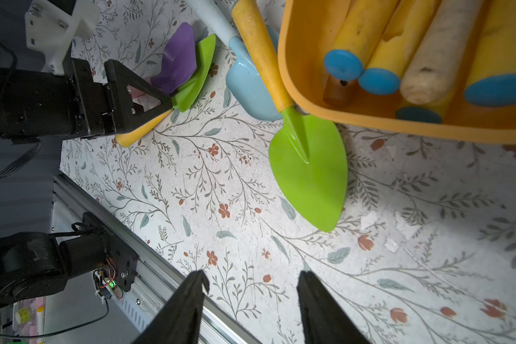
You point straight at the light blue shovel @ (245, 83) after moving 0.4 in to the left and 2.8 in up.
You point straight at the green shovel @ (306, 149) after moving 2.1 in to the right and 0.7 in up.
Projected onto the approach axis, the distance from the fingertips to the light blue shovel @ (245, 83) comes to 7.1 in.
